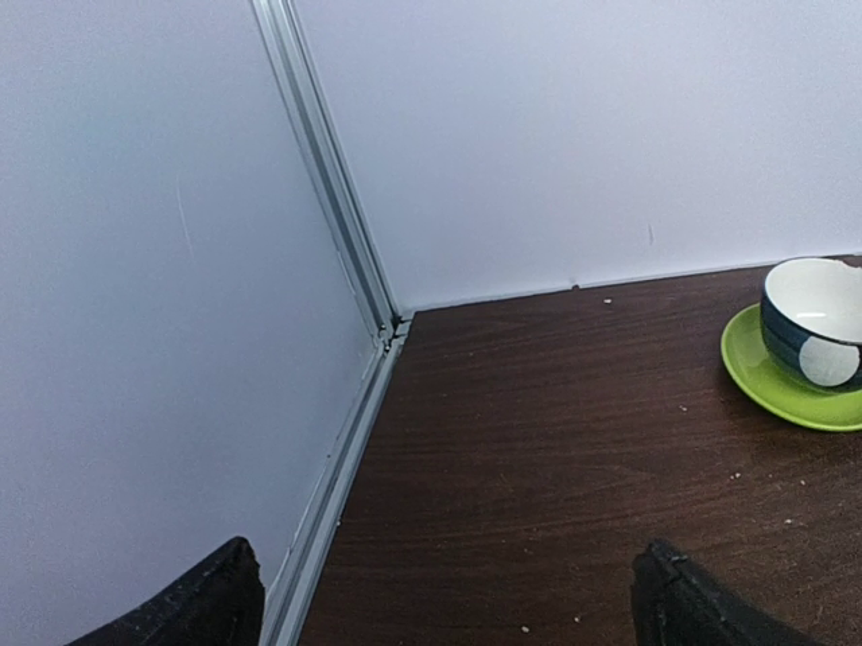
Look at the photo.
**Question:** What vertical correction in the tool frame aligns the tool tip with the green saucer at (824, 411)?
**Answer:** down 5.2 cm

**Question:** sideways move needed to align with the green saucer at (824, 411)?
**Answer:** right 25.5 cm

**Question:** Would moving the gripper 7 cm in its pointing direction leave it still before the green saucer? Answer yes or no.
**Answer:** yes

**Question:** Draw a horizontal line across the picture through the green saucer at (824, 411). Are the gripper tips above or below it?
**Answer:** below

